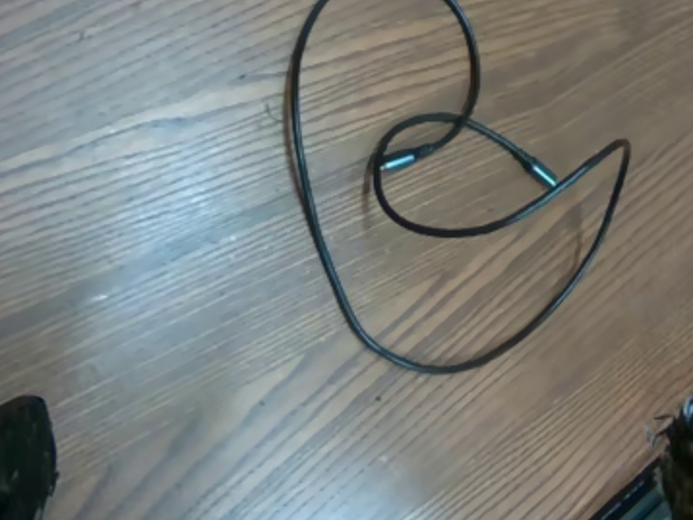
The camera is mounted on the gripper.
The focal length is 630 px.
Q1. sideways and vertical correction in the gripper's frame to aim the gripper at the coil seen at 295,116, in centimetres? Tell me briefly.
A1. Move 4.4 cm to the left and 4.3 cm down.

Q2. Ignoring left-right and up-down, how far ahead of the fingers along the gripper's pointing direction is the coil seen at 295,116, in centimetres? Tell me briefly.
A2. It's 29.7 cm.

